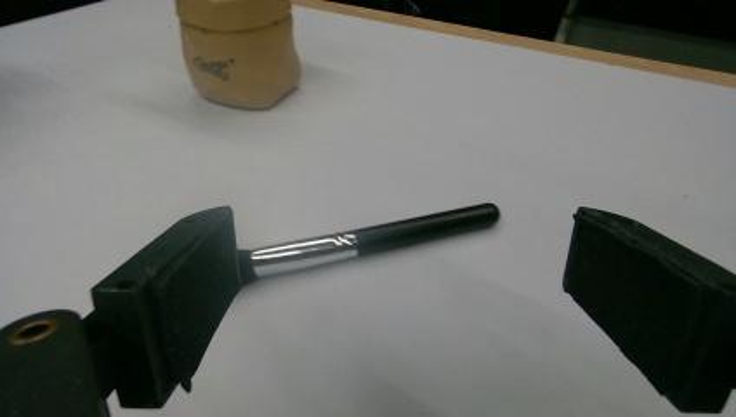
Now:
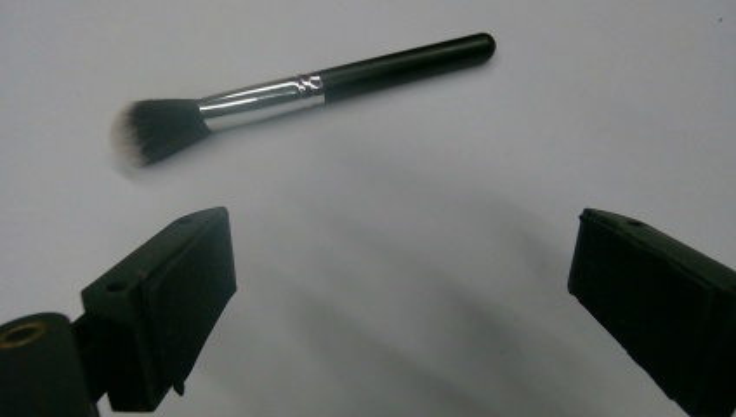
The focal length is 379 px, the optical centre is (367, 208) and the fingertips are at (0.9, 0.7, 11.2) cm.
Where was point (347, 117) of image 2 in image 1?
[374, 268]
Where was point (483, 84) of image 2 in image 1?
[491, 243]
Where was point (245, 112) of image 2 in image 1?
[289, 261]
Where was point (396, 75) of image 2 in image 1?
[418, 235]
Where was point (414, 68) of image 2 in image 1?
[432, 230]
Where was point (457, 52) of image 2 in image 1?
[468, 218]
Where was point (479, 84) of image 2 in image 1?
[488, 243]
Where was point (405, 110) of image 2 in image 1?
[425, 264]
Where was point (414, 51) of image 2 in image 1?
[432, 216]
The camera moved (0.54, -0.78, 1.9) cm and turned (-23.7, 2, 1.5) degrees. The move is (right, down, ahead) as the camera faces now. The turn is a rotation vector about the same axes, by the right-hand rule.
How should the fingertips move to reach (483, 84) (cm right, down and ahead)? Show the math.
Match in image 1: (491, 243)
Lens distortion: small
Corrected for the turn = (491, 243) rotated by (23.7, -2, -1.5) degrees = (481, 79)
Parallax in y = 79 − 84 = -5 px, too small to triangulate
Estimated depth ≈ 15.8 cm
Right of the camera = (x − centre x) × depth ÷ focal length = (483 − 367) × 15.8 ÷ 379 = 4.8 cm
Down from the camera = (y − centre y) × depth ÷ focal length = (84 − 208) × 15.8 ÷ 379 = -5.2 cm
Offset = (right, down, depth) − fingertips = (4.8, -5.2, 15.8) − (0.9, 0.7, 11.2) = (3.9, -5.9, 4.6) cm
Between the fingers? no
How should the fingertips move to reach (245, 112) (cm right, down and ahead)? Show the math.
Match in image 1: (289, 261)
Lens distortion: small
Corrected for the turn = (289, 261) rotated by (23.7, -2, -1.5) degrees = (272, 103)
Parallax in x = 272 − 245 = 27 px
Pixels from centre = 272 − 367 = -95 px
Depth = (focal length × move right − pixels from centre × move ahead) ÷ parallax = (379 × 0.54 − (-95) × 1.9) ÷ 27 = (204.66 − (-180.5)) ÷ 27 = 385.16 ÷ 27 = 14.3 cm
Right of the camera = (x − centre x) × depth ÷ focal length = (245 − 367) × 14.3 ÷ 379 = -4.6 cm
Down from the camera = (y − centre y) × depth ÷ focal length = (112 − 208) × 14.3 ÷ 379 = -3.6 cm
Offset = (right, down, depth) − fingertips = (-4.6, -3.6, 14.3) − (0.9, 0.7, 11.2) = (-5.5, -4.3, 3.1) cm
Between the fingers? no
